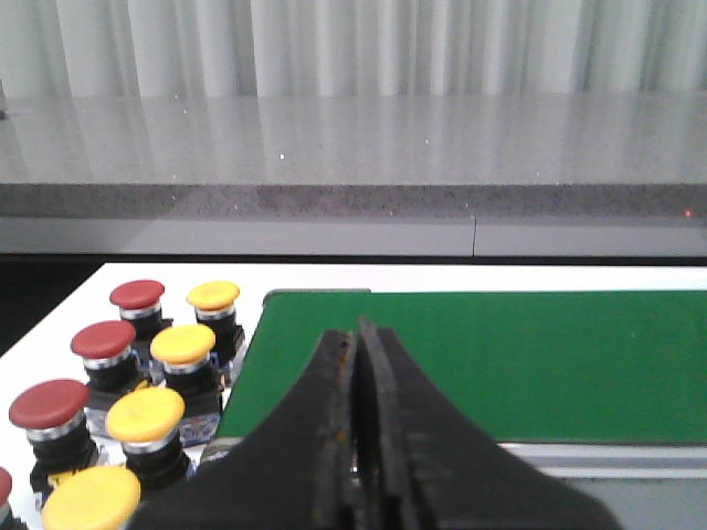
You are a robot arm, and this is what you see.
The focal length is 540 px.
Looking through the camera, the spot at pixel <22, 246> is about 63.2 centimetres away.
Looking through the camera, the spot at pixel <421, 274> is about 57.3 centimetres away.
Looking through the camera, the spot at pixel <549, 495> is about 6.0 centimetres away.
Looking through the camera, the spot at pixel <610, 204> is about 55.1 centimetres away.
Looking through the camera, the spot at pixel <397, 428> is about 7.8 centimetres away.
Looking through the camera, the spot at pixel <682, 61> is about 101.4 centimetres away.
